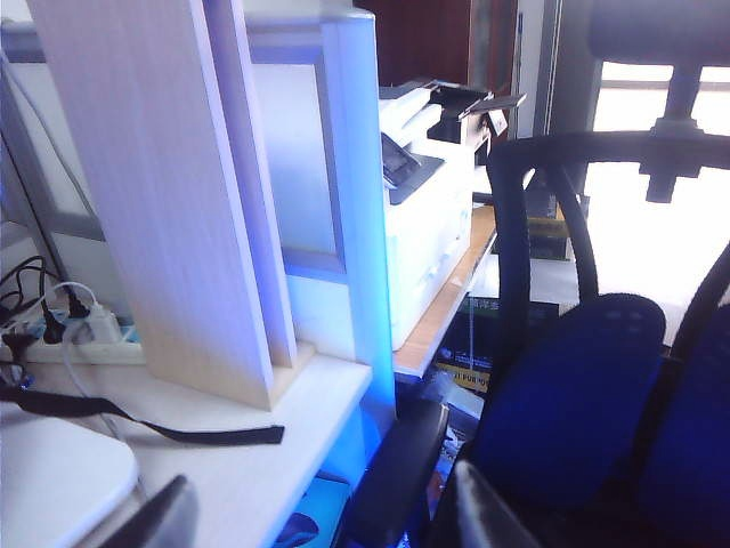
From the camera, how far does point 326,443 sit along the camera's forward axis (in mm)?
637

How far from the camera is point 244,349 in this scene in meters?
0.637

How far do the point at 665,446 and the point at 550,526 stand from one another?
0.220 metres

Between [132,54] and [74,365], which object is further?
[74,365]

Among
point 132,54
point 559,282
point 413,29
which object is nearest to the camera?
point 132,54

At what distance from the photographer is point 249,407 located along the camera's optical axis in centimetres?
68.7

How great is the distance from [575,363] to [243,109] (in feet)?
1.805

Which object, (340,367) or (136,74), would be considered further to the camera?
(340,367)

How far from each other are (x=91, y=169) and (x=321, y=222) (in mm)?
269

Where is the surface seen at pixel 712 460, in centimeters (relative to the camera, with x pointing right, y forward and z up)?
(45.4, 69.8, -24.9)

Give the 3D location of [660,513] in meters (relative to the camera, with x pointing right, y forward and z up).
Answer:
(0.418, 0.758, -0.347)

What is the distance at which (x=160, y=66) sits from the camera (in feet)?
1.602

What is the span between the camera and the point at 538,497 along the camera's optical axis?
0.821m

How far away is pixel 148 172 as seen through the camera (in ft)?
1.843

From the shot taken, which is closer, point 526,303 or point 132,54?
point 132,54

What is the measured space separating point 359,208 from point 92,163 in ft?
1.007

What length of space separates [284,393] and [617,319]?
1.527 feet

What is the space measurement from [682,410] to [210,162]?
2.204 ft

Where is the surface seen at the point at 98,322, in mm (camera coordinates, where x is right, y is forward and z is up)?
(-405, 763, -69)

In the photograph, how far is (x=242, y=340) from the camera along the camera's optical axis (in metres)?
0.632

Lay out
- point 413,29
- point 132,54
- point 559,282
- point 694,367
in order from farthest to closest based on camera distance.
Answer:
point 413,29 > point 559,282 > point 694,367 > point 132,54

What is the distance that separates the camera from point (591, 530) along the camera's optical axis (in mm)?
802

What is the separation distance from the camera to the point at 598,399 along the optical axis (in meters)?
0.739
